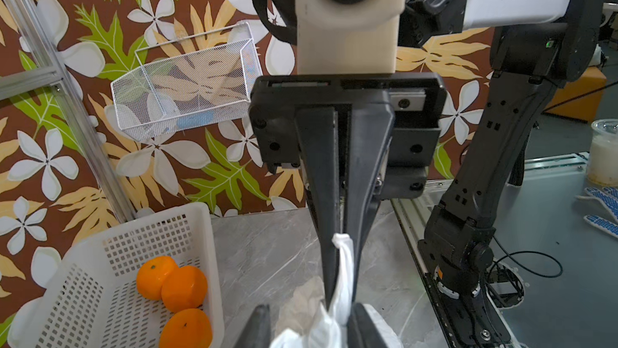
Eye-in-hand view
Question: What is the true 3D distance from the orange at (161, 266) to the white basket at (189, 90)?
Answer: Roughly 35.7 centimetres in a straight line.

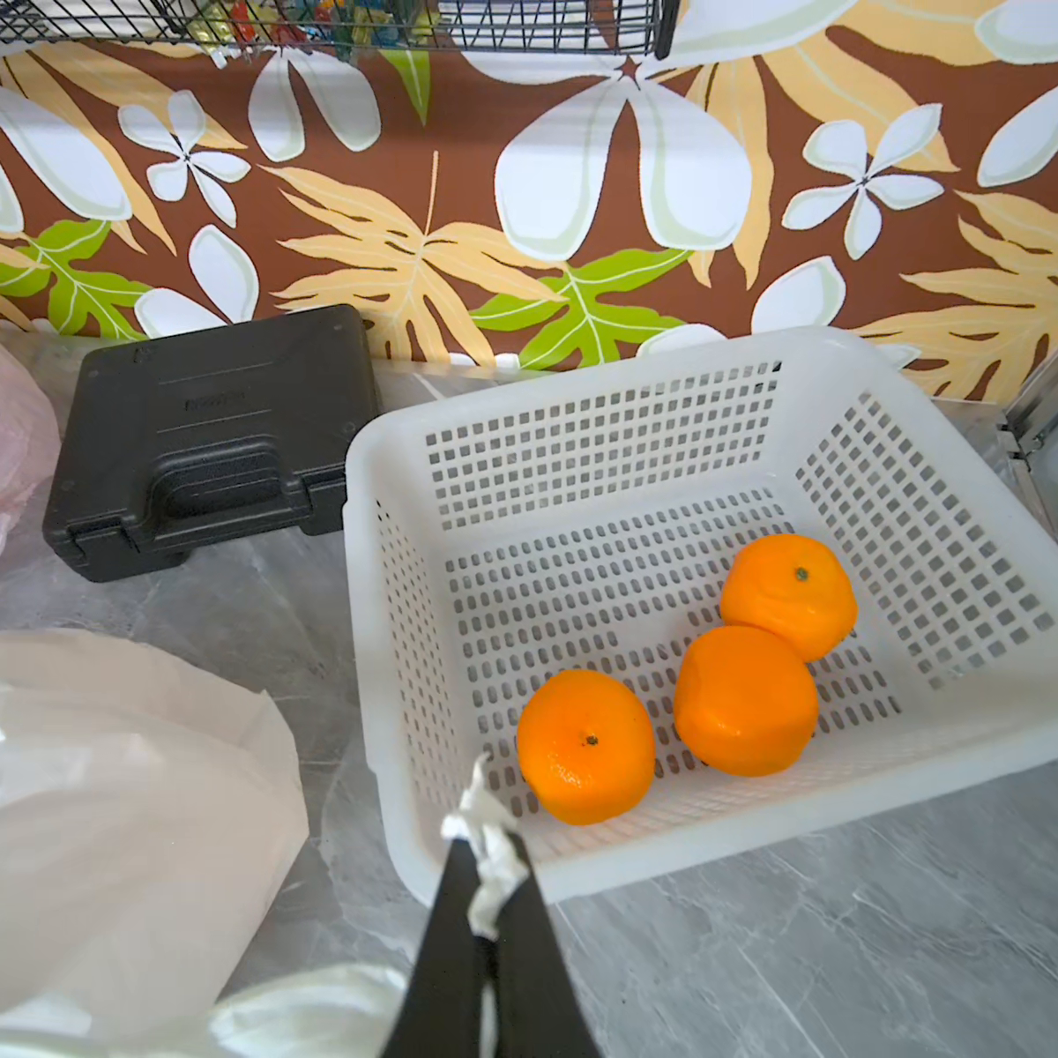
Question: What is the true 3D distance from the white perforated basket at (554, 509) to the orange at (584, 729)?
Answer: Roughly 17.2 centimetres in a straight line.

